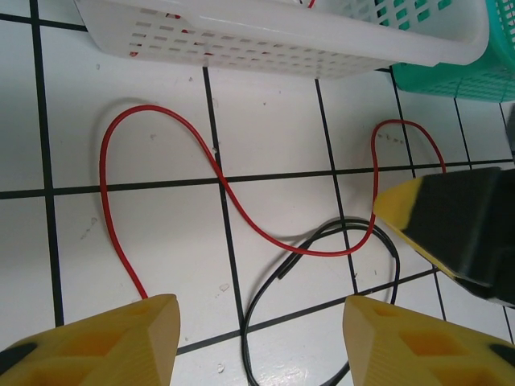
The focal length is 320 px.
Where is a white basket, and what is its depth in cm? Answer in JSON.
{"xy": [336, 39], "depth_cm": 14.2}
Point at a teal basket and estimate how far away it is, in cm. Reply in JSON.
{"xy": [487, 80], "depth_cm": 26.7}
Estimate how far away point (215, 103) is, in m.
0.22
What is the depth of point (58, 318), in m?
0.16
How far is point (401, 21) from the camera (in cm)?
23.5
